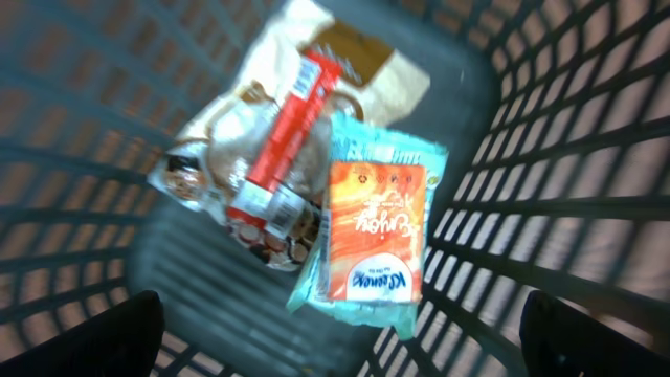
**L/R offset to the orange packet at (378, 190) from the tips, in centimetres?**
Estimate: 2.4 centimetres right.

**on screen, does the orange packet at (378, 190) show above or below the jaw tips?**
The orange packet at (378, 190) appears above the jaw tips in the frame.

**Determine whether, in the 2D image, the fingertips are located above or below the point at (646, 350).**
In the 2D image, the fingertips are above the point at (646, 350).

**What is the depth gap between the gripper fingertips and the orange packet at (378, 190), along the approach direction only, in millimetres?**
Around 95 millimetres forward.

